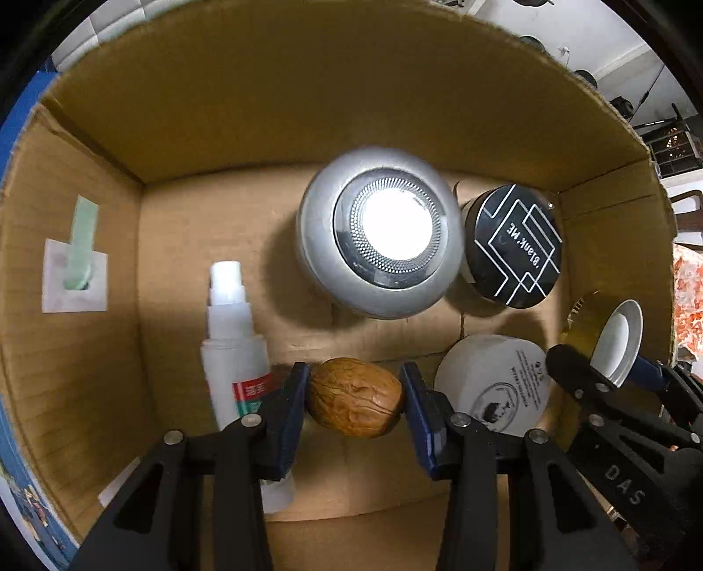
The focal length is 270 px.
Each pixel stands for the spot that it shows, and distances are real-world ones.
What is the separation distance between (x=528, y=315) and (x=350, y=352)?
5.01 inches

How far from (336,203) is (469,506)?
9.3 centimetres

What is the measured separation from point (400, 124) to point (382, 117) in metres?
0.010

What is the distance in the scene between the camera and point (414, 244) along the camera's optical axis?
92mm

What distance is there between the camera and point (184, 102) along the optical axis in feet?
0.227

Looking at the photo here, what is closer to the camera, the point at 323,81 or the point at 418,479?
the point at 323,81

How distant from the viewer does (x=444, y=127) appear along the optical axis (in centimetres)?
10.5

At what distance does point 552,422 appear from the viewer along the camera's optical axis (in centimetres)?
16.6

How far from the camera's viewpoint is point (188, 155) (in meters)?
0.105

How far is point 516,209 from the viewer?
119mm

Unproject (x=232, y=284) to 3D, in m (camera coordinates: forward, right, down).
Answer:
(0.113, -0.055, -0.006)

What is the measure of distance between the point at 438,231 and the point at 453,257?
0.039ft

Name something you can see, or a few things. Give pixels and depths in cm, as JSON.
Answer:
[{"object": "walnut", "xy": [355, 398], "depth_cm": 9.1}, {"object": "white spray bottle", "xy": [233, 352], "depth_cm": 10.6}, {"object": "silver metal container", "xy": [380, 233], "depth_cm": 8.9}, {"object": "cardboard box", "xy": [264, 110], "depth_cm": 8.8}, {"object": "white round tin", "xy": [492, 378], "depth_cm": 11.1}]

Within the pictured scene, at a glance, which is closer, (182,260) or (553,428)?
(182,260)

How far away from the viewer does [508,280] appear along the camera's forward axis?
124 millimetres

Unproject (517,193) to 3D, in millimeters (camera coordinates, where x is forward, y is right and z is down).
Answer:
(118, 89, -57)

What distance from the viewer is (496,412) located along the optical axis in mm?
111

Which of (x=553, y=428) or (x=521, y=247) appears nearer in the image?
(x=521, y=247)
